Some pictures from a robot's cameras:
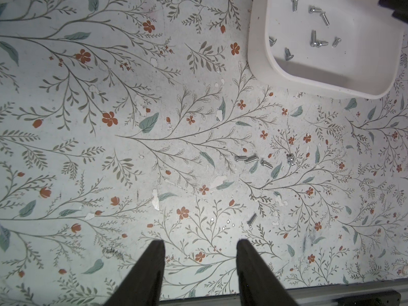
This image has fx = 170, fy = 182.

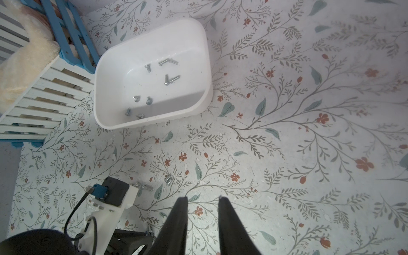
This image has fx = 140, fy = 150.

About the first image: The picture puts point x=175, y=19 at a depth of 23.4 centimetres.
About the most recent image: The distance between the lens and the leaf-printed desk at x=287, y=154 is 23.3 centimetres.
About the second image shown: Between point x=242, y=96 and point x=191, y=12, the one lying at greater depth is point x=191, y=12.
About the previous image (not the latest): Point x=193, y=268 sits 27.4 centimetres from the camera.
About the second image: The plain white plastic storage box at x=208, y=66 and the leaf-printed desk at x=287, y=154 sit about 18.4 centimetres from each other.
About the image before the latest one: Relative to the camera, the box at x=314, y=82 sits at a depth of 22.3 centimetres.
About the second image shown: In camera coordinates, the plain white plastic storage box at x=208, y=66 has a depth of 22.6 centimetres.
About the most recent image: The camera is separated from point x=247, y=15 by 28.8 centimetres.
